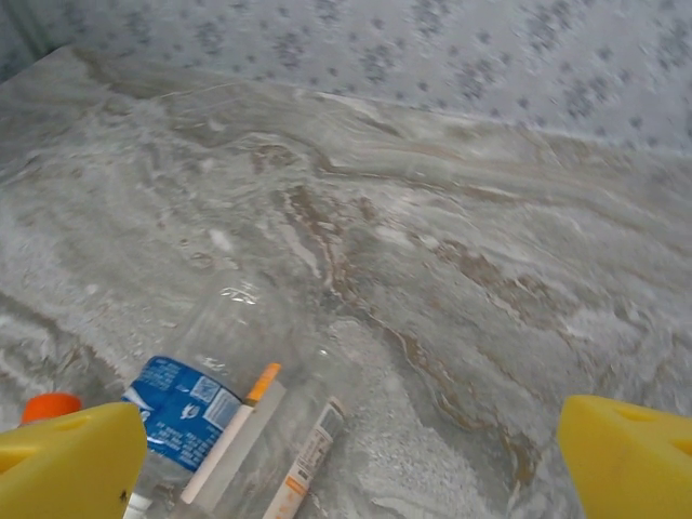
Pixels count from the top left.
In the direction the gripper is pointing, how far off is the blue-labelled bottle at column 241, row 329? Around 6 in
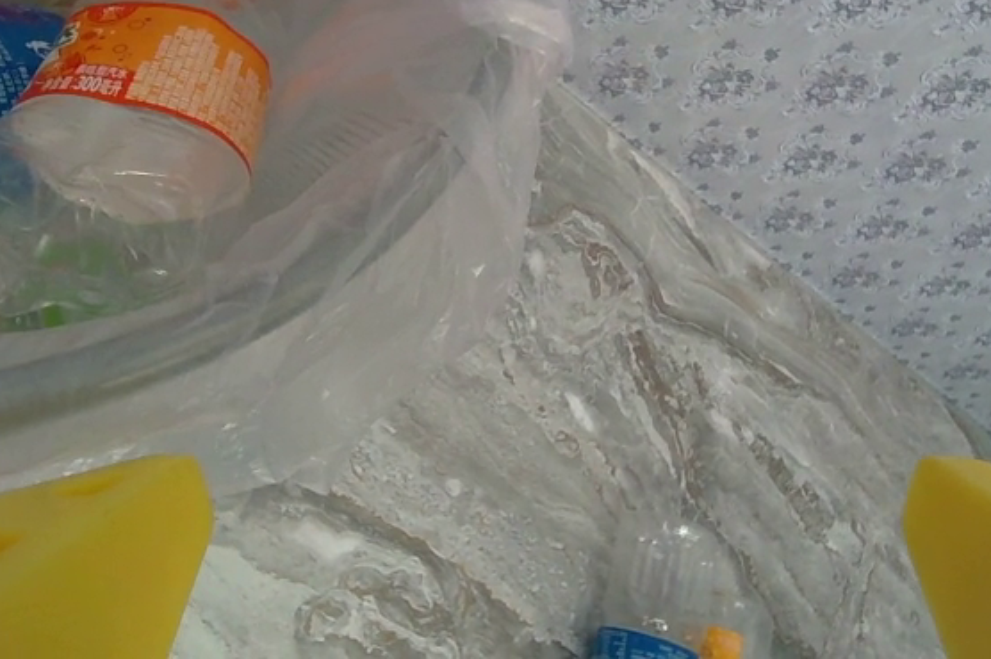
In the direction the gripper is pointing, how far off is the bottle at column 114, row 173? Around 4 in
